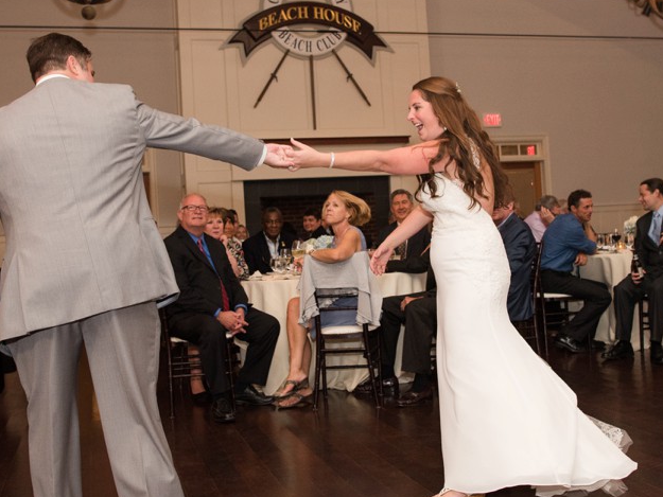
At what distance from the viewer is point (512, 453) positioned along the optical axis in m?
2.92

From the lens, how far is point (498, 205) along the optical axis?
130 inches

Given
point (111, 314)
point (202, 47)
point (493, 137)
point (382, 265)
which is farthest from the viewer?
point (493, 137)

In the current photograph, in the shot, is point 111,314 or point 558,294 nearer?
point 111,314

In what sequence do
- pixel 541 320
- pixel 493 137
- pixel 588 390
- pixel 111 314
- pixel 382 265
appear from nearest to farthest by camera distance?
pixel 111 314, pixel 382 265, pixel 588 390, pixel 541 320, pixel 493 137

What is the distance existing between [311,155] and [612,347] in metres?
4.30

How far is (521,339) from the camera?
3.13 m

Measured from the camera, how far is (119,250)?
2278mm

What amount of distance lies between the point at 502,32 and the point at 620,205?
3.19 m

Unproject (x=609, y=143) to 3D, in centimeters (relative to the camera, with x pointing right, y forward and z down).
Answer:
(426, 1326, -161)

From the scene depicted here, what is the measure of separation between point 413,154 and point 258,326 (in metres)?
2.45

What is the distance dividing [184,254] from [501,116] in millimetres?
8478

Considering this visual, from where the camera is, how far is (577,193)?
724cm

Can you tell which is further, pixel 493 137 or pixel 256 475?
pixel 493 137

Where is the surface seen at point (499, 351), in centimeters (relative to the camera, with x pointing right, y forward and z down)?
(59, 303, 37)

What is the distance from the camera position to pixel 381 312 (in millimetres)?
5311

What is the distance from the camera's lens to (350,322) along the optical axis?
5310 millimetres

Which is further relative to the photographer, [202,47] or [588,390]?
[202,47]

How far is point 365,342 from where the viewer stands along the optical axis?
16.9 ft

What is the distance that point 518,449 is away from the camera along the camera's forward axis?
9.56ft

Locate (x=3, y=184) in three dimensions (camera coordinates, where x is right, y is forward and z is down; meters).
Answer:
(-0.90, 2.29, -0.17)

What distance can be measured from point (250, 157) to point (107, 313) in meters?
0.62

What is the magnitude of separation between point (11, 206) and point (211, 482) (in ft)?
5.49
